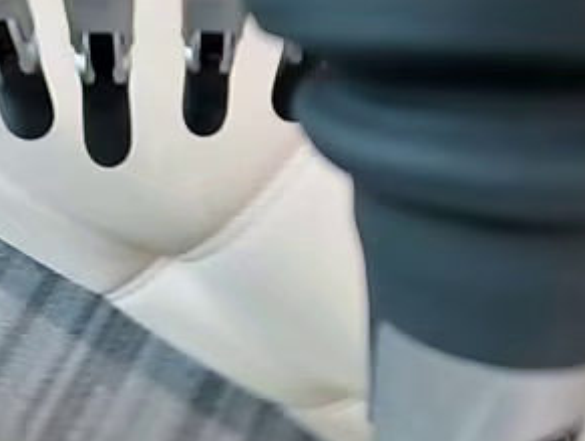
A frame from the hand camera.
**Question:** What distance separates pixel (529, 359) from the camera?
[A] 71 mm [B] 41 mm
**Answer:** [A]

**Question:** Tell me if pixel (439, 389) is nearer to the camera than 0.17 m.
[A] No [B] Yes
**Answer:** [B]

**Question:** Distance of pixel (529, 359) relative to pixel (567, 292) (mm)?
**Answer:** 9 mm

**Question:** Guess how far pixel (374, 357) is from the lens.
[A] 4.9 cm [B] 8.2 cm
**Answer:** [B]

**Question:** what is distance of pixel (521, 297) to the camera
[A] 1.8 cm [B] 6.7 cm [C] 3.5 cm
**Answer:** [B]

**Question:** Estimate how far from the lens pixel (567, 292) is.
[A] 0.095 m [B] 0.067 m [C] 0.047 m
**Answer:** [B]

